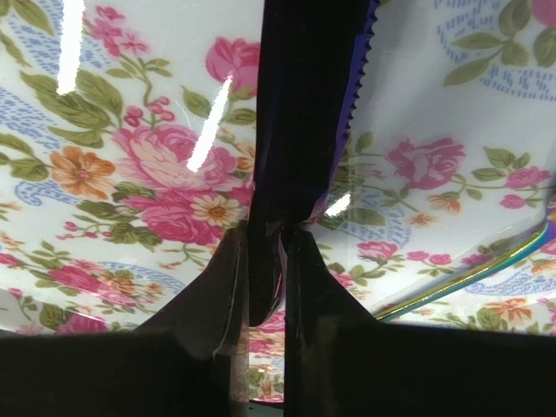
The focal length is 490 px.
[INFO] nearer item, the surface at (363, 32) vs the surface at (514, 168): The surface at (363, 32)
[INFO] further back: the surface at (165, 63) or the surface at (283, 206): The surface at (283, 206)
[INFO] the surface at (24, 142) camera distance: 12.9 cm
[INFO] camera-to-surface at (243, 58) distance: 9.7 cm
